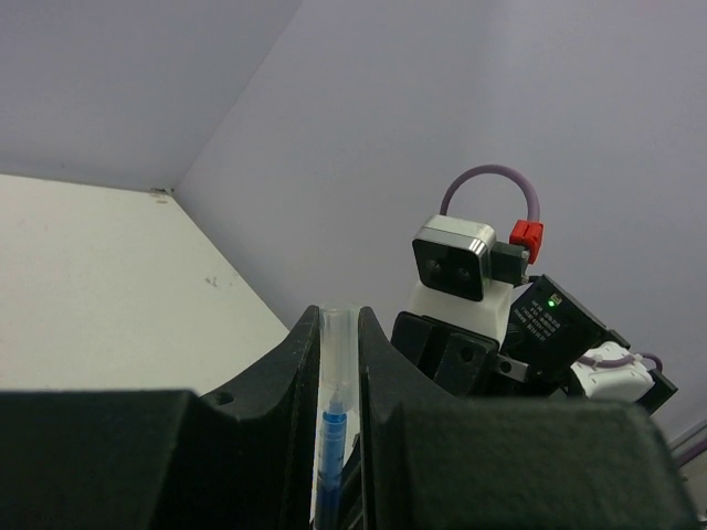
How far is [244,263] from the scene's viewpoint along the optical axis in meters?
0.943

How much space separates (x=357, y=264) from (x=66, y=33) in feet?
1.895

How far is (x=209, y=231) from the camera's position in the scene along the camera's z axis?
3.189 ft

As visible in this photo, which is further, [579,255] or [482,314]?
[579,255]

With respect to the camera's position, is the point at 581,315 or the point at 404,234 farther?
the point at 404,234

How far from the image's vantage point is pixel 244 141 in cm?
93.3

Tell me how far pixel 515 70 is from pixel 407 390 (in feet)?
2.614

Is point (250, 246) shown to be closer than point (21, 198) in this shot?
No

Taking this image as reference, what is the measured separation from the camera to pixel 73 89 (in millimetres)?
656

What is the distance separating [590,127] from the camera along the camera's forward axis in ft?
2.299

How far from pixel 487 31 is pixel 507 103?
0.133 m

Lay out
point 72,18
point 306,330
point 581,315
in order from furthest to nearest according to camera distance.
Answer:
1. point 72,18
2. point 581,315
3. point 306,330

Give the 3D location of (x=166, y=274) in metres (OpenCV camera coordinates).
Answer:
(-0.329, 0.010, 0.728)

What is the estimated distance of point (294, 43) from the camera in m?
0.881

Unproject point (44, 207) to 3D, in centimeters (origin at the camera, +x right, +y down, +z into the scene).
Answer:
(-47.7, -9.3, 64.3)

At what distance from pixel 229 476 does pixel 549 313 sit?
272mm

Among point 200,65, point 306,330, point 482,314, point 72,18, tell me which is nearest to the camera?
point 306,330

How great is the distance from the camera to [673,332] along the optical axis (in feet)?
2.216

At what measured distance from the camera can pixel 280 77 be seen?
896 millimetres

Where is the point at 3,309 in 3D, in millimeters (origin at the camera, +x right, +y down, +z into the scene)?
(-397, 46, 474)

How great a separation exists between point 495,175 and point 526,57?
0.203 m

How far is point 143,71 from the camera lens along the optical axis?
2.354 feet

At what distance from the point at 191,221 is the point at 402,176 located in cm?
47.0
